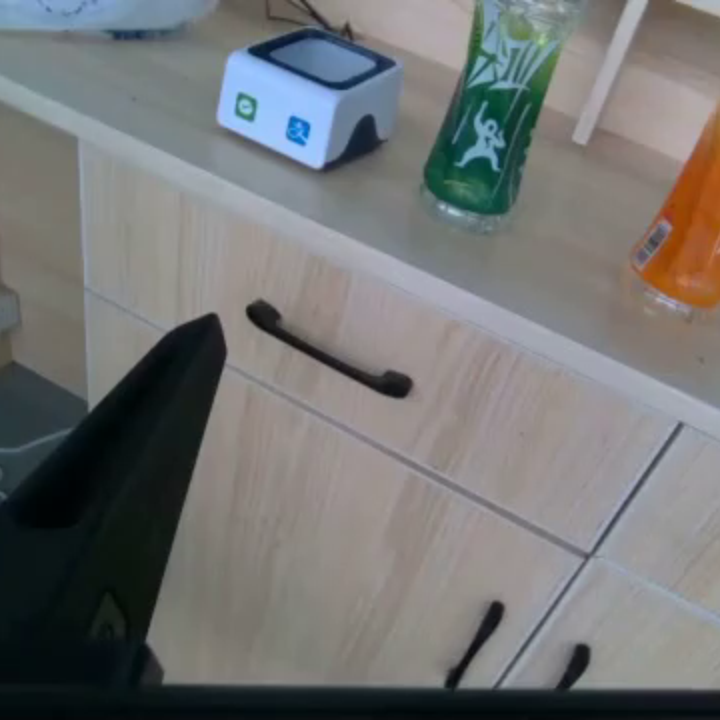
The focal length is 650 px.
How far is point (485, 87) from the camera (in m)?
0.381
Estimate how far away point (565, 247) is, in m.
0.443
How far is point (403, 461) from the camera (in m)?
0.473
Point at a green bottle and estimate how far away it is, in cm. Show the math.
Pixel: (495, 101)
Endpoints: (454, 90), (536, 118)
Span in pixels = sqrt((536 - 454)^2 + (118 - 90)^2) = 87 px
Actual span ≈ 5.2 cm
Distance from the camera = focal length * actual span / span in pixels = 650 * 5.2 / 87 = 38.9 cm
